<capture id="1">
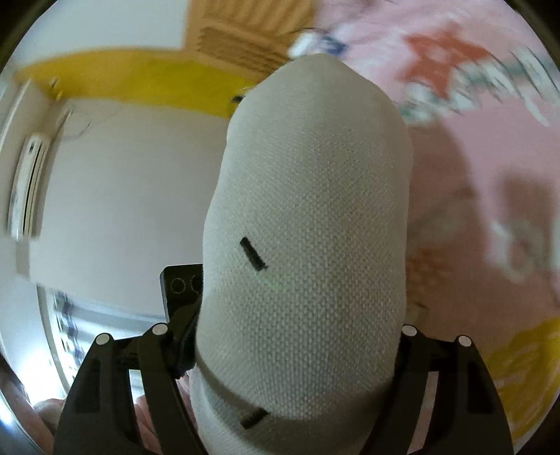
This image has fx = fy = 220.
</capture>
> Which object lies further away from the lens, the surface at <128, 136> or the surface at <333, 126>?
surface at <128, 136>
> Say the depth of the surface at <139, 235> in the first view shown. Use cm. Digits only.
128.7
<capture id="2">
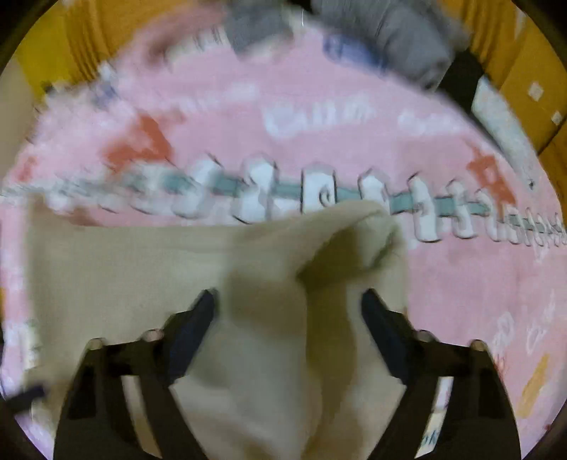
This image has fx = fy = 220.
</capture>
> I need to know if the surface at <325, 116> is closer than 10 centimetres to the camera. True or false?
false
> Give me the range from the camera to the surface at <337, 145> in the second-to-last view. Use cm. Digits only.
7.8
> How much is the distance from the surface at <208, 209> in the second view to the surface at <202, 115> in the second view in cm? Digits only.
15.9
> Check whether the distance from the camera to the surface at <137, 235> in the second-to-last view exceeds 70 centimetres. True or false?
true
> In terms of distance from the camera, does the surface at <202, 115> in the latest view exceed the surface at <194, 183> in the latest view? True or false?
true
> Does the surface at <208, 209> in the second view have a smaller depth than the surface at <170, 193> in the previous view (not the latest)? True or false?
true
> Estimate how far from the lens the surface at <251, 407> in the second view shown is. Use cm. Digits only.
12.0
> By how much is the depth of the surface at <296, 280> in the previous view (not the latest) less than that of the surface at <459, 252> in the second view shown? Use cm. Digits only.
10.8
